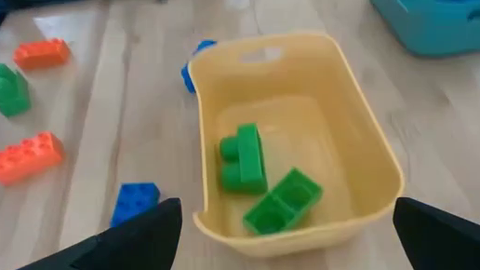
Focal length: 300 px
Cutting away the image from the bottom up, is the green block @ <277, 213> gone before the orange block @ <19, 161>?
Yes
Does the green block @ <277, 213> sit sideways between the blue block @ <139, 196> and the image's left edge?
No
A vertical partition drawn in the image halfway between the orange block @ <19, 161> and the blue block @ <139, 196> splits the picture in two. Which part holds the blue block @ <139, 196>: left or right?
Right
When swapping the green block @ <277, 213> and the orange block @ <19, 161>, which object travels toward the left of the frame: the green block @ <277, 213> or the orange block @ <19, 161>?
The green block
